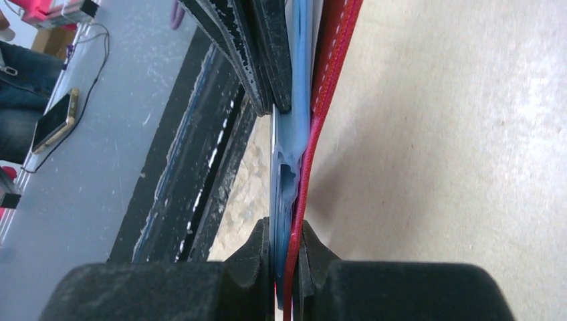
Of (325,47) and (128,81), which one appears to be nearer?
(325,47)

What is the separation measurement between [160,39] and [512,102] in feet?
1.36

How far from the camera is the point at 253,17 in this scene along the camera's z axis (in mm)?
101

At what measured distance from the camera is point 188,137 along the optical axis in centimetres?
31.2

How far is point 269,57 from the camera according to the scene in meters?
0.11

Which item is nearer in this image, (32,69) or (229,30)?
(229,30)

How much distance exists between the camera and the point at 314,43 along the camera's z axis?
0.273ft

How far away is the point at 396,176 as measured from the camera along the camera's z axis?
0.604ft

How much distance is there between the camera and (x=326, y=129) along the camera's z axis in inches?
8.78

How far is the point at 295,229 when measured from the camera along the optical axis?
9.6 cm

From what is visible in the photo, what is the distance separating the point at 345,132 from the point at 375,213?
0.06 metres

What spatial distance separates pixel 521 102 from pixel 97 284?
19.9 centimetres

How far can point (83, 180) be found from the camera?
43.0 centimetres

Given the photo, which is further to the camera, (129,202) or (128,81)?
(128,81)

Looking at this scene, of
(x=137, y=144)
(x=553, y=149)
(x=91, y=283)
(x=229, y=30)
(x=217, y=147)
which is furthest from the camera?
(x=137, y=144)

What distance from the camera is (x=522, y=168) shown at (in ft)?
0.49

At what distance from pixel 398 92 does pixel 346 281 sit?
7.38 inches

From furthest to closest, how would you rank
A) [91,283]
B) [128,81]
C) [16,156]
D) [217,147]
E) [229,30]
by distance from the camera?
[16,156]
[128,81]
[217,147]
[229,30]
[91,283]

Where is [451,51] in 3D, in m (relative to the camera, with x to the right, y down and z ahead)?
(0.104, -0.072, 0.184)

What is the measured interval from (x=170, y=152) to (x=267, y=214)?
0.15m

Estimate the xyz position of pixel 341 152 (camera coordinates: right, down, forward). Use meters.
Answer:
(0.038, -0.008, 0.211)

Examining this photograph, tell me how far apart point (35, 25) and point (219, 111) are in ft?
2.91

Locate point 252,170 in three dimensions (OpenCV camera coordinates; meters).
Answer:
(-0.032, 0.006, 0.256)
